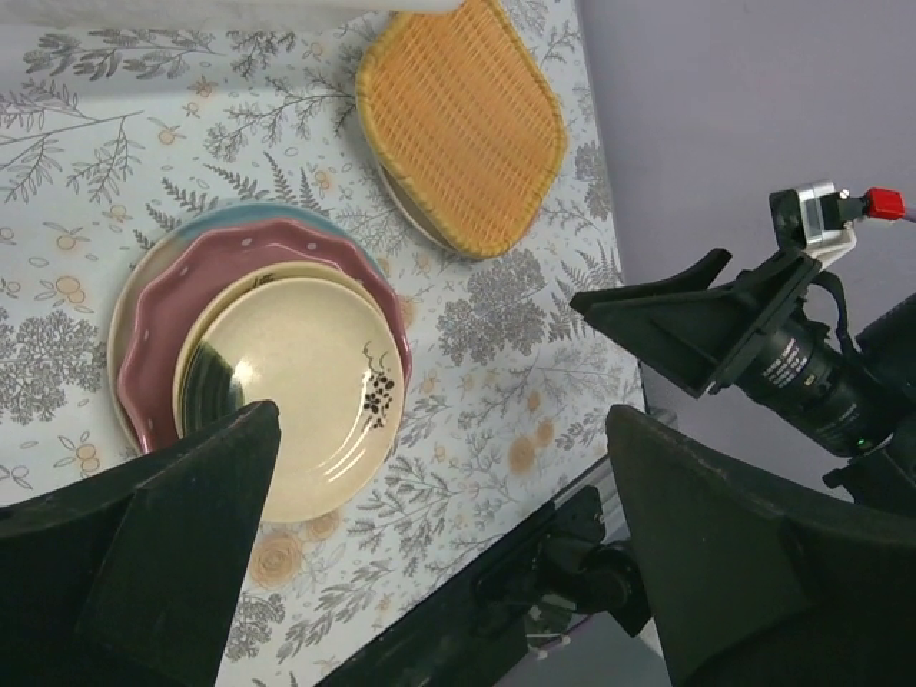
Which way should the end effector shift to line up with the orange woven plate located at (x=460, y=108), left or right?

right

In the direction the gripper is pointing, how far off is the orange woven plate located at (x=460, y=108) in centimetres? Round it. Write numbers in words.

thirty-eight centimetres

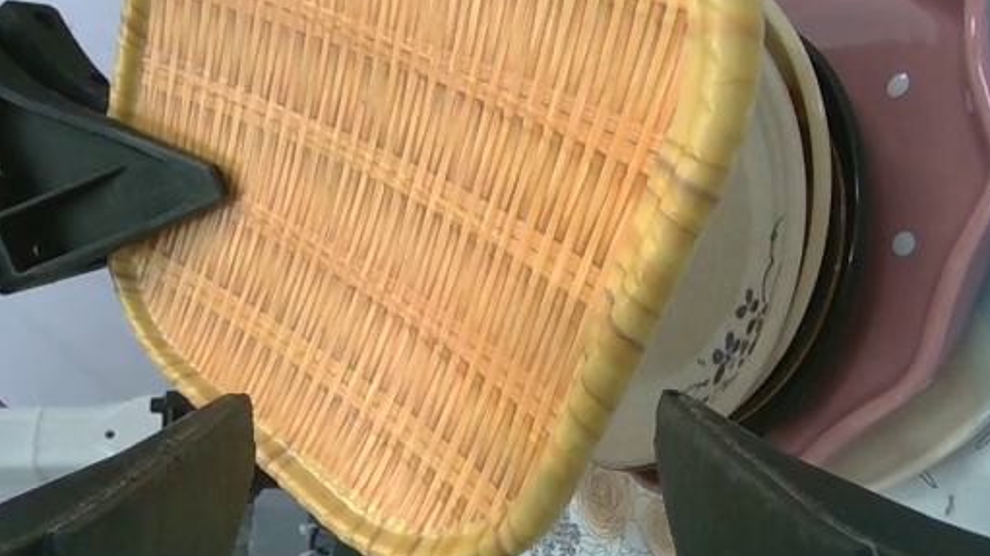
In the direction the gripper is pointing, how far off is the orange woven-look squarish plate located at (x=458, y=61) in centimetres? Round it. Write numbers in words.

eight centimetres

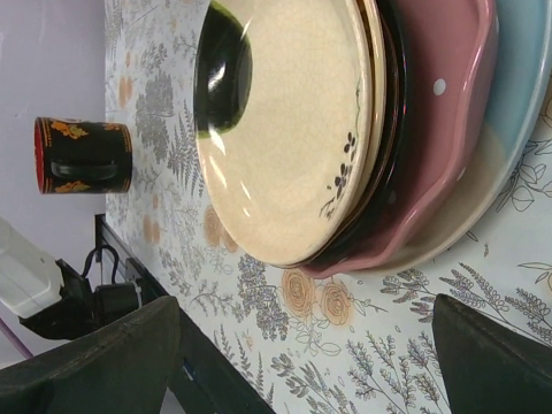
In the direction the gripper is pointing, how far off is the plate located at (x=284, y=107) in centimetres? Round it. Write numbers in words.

twelve centimetres

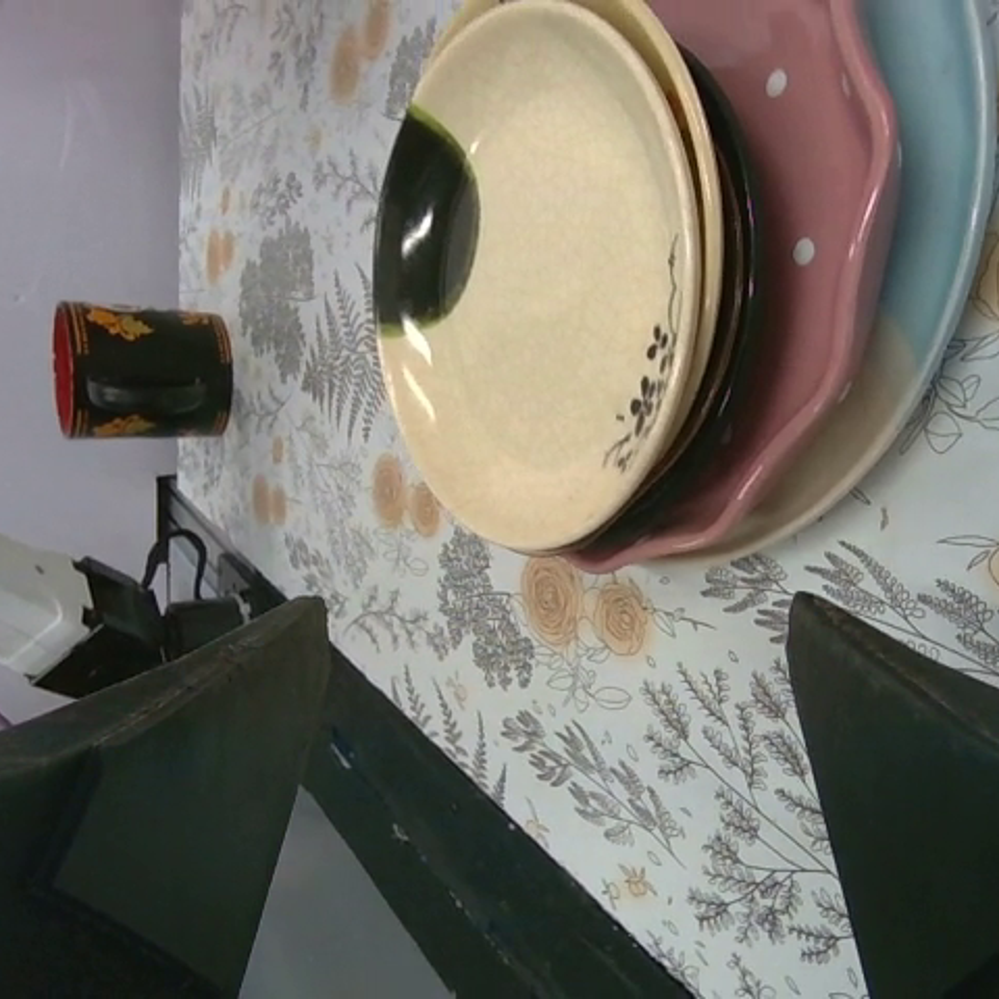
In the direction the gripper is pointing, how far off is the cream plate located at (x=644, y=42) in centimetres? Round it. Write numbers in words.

twelve centimetres

